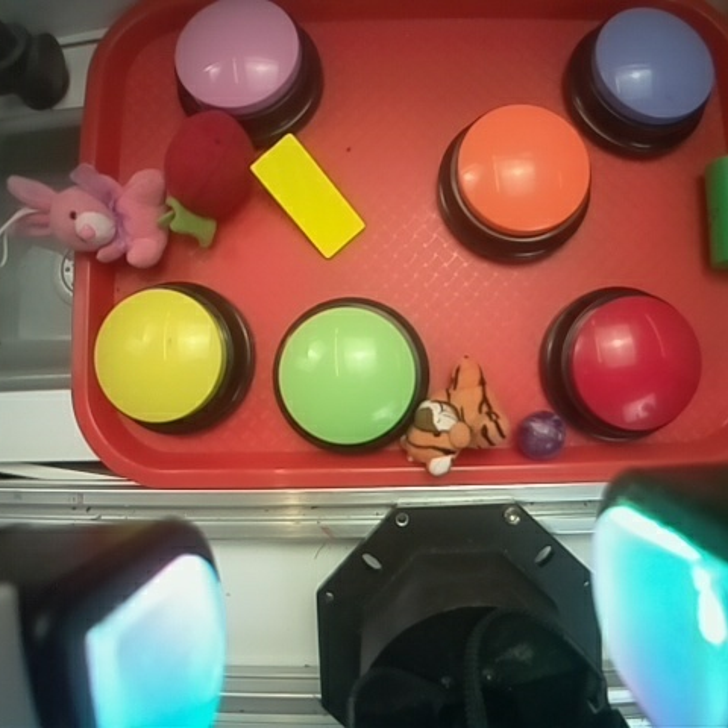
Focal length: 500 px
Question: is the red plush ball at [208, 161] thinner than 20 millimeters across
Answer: no

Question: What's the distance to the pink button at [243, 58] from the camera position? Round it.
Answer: It's roughly 26 centimeters from the lens.

